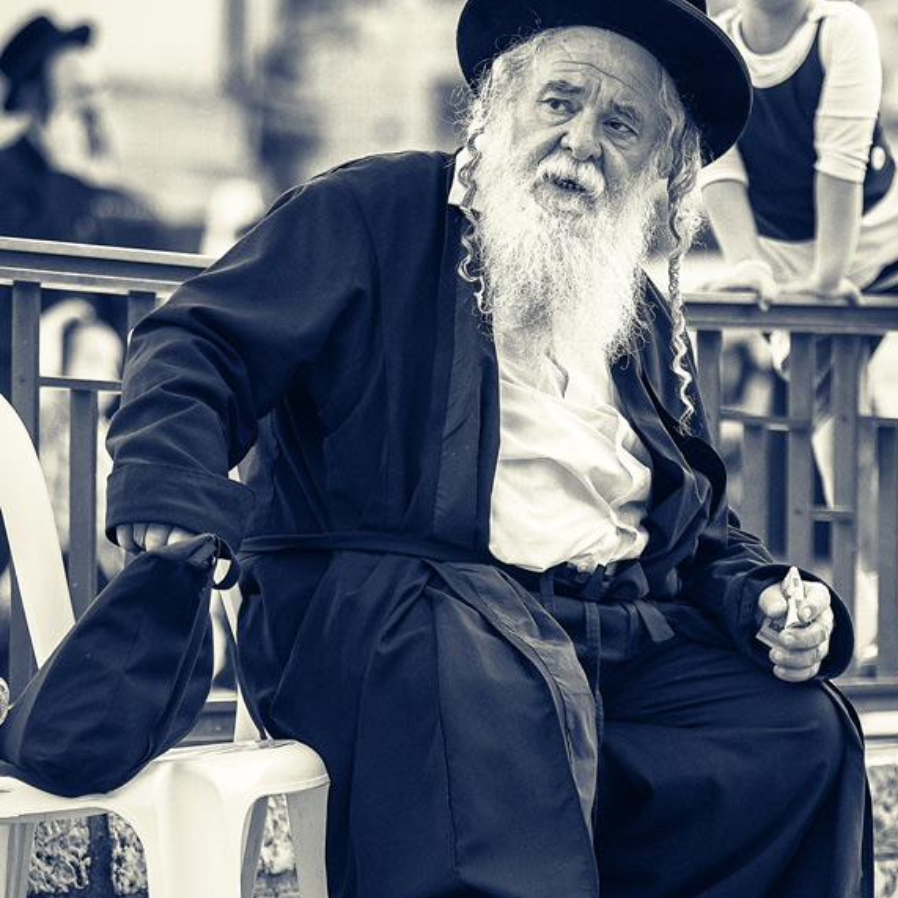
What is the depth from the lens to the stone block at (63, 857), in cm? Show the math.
Edge pixels: (59, 820), (59, 895)
Actual size across the line of sight ≈ 13.1 cm
Apparent size = 895 - 820 = 75 px
Focal length ≈ 4310 px
Distance from the camera = focal length * actual size / apparent size = 4310 * 13.1 / 75 = 752.8 cm
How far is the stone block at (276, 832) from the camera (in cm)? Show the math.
Edge pixels: (276, 798), (276, 875)
Actual size across the line of sight ≈ 14.6 cm
Apparent size = 875 - 798 = 77 px
Distance from the camera = focal length * actual size / apparent size = 4310 * 14.6 / 77 = 817.2 cm
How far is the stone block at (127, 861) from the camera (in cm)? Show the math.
Edge pixels: (118, 818), (121, 897)
Actual size across the line of sight ≈ 14.1 cm
Apparent size = sqrt((121 - 118)^2 + (897 - 818)^2) = 79 px
Distance from the camera = focal length * actual size / apparent size = 4310 * 14.1 / 79 = 769.3 cm
